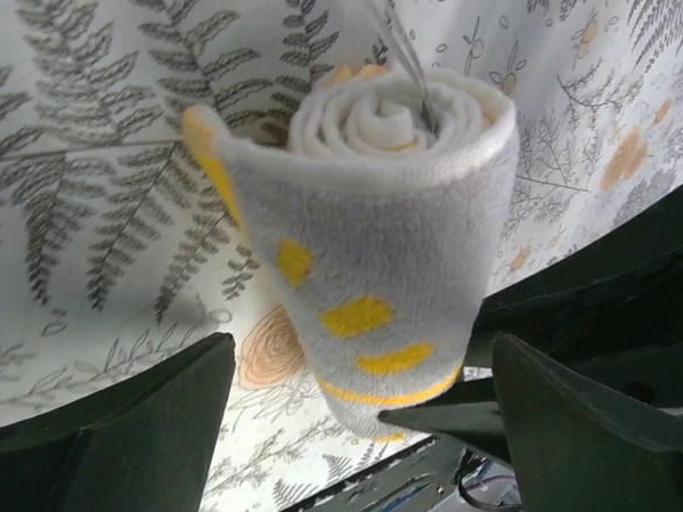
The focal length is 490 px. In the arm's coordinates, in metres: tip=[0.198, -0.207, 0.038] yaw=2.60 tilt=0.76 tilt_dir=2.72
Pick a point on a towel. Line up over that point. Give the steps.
Towel: pixel (370, 208)
Going straight down, the gripper lands at: (361, 342)
Error right in the image ≈ -0.010 m
Error up in the image ≈ 0.064 m
Image right, in the arm's axes = (cos(yaw), sin(yaw)) = (cos(2.60), sin(2.60)) = (-0.857, 0.516)
Image up, in the arm's axes = (-sin(yaw), cos(yaw)) = (-0.516, -0.857)
Move = error right * image right + error up * image up = -0.010 * (-0.857, 0.516) + 0.064 * (-0.516, -0.857) = (-0.024, -0.060) m
Target = tip + move = (0.198, -0.207) + (-0.024, -0.060) = (0.174, -0.267) m
Distance to move = sqrt((-0.024)^2 + (-0.060)^2) = 0.065 m
Already lined up (within 0.02 m)? 0.065 >= 0.02, so no
